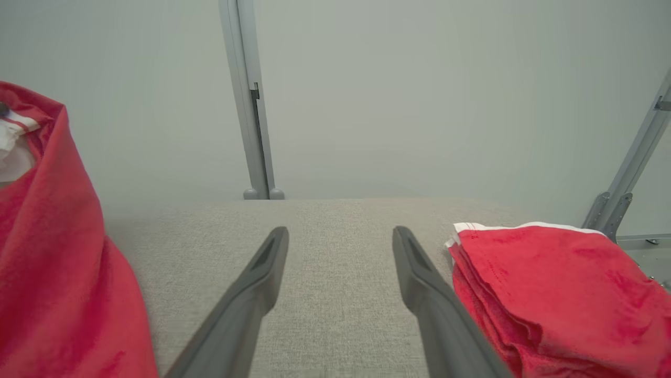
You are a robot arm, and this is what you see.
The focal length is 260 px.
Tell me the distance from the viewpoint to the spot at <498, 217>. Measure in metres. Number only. 0.336
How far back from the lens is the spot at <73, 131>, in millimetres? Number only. 619
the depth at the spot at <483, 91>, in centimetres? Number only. 58.6
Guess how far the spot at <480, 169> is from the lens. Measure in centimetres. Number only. 67.3
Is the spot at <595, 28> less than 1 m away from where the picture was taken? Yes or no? yes
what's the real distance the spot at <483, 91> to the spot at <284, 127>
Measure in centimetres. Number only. 47.0
